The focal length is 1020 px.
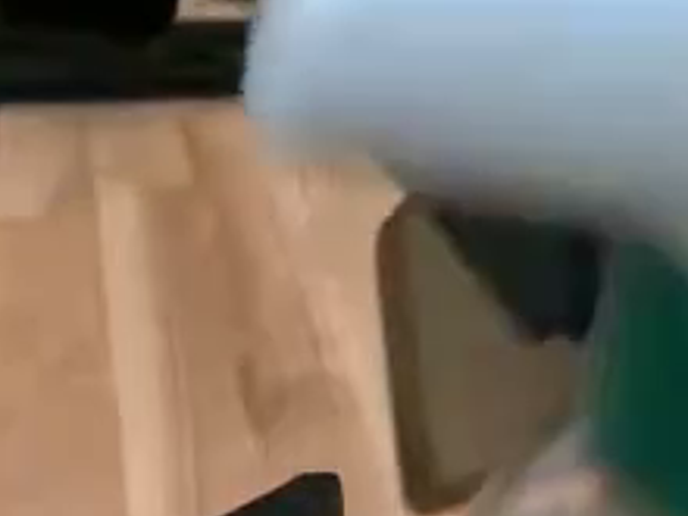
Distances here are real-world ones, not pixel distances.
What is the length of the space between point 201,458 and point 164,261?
0.133 m

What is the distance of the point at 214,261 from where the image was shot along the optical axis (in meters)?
0.492

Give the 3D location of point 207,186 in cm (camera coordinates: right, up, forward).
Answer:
(-6.5, 3.6, 54.8)

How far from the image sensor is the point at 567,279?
166 mm

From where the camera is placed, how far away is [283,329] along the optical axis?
1.466 ft

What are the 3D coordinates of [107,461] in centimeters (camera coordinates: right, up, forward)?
(-8.1, -7.2, 38.0)

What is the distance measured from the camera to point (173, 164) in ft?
1.855

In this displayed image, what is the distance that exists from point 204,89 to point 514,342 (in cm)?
48.4

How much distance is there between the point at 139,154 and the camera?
0.574 m

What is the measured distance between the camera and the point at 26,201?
52.9 centimetres

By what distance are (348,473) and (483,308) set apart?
0.667 ft

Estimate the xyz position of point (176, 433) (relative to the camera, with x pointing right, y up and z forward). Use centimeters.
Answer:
(-5.9, -6.5, 39.3)

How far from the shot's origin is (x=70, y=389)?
41.3 centimetres

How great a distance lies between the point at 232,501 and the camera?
363mm

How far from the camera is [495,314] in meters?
0.183

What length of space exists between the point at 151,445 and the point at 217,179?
0.658ft
